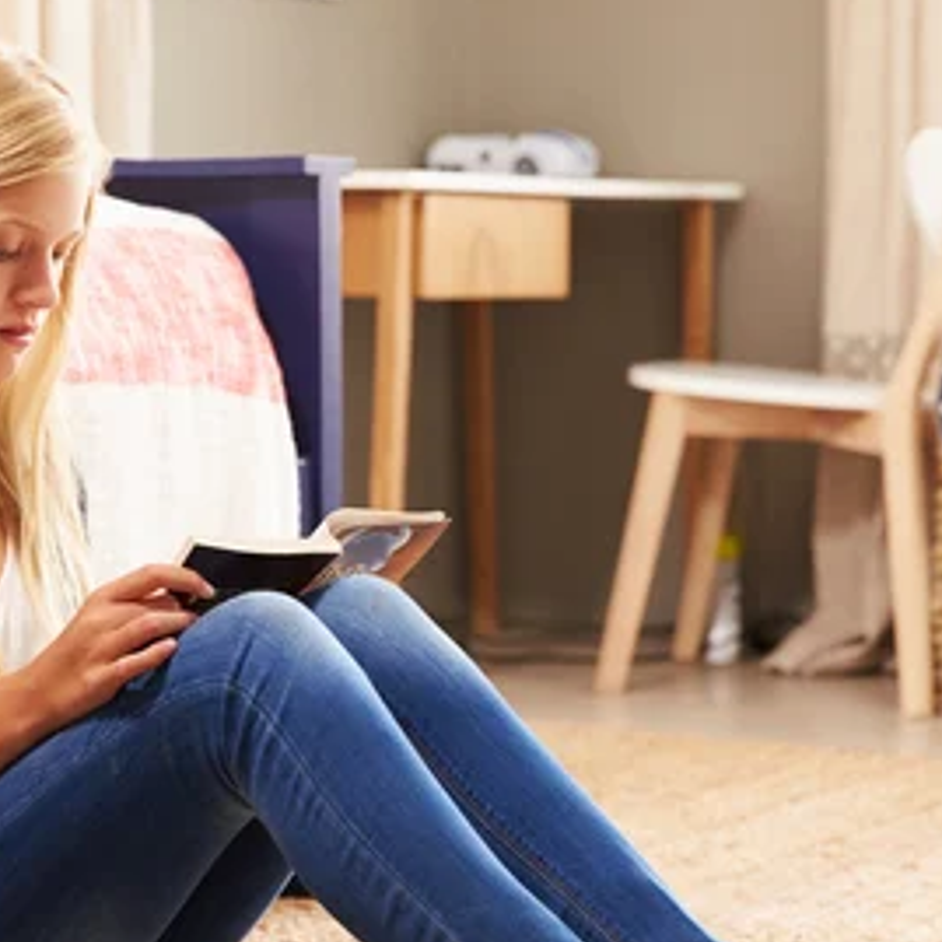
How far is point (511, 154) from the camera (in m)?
4.12
